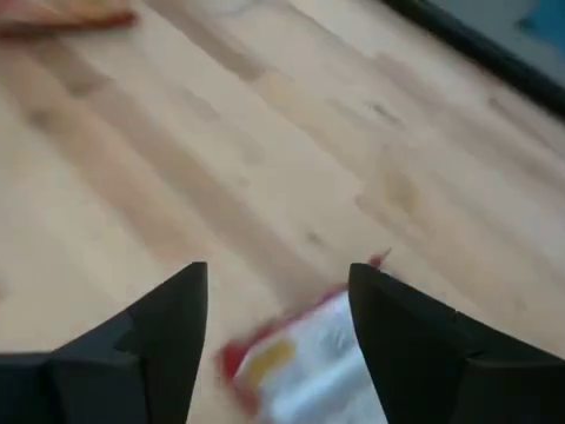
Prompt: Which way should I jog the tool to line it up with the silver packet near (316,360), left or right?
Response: Right.

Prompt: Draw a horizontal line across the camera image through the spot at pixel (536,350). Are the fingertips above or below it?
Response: Above.

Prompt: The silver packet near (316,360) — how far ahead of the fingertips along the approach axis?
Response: 7.4 cm.

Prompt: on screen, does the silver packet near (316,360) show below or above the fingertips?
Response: Below.

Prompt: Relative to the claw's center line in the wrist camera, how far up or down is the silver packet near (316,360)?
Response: Down: 9.6 cm.

